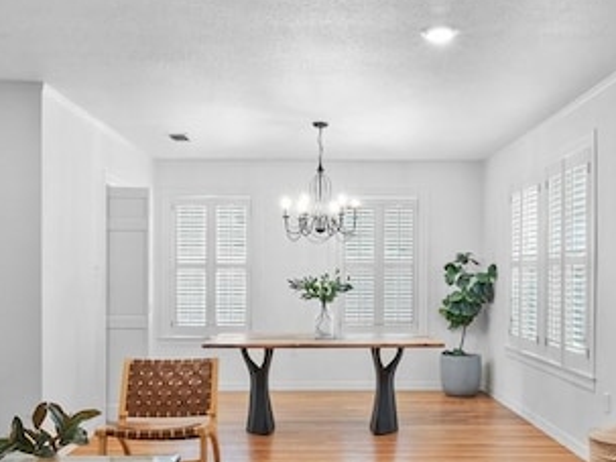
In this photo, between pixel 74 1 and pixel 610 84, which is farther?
pixel 610 84

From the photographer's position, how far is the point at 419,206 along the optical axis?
8747 millimetres

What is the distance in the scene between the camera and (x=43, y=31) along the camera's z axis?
423 cm

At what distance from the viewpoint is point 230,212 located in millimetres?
8737

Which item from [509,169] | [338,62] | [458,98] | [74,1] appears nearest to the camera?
[74,1]

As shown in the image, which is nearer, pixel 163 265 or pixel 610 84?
pixel 610 84

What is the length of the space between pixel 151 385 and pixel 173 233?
390 centimetres

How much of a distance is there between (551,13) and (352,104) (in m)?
2.26

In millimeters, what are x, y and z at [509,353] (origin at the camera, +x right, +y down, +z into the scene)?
(1973, 1197, 7454)

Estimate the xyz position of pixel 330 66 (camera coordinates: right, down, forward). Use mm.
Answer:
(141, -993, 4801)

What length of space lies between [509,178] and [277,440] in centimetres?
352

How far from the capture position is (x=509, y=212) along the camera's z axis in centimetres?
760

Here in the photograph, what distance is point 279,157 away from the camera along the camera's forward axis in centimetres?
851

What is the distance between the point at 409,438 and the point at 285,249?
127 inches

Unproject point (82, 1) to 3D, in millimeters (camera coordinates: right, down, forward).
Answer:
(-1056, -1071, 3770)

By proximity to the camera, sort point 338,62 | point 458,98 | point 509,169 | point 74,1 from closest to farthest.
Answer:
point 74,1
point 338,62
point 458,98
point 509,169

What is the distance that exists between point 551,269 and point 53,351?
3.88m

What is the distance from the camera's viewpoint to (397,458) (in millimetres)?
5327

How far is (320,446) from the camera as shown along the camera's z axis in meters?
5.72

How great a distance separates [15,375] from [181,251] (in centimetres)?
371

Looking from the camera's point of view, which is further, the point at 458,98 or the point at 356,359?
the point at 356,359

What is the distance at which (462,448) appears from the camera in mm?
5623

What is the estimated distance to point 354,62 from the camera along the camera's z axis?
15.4 feet
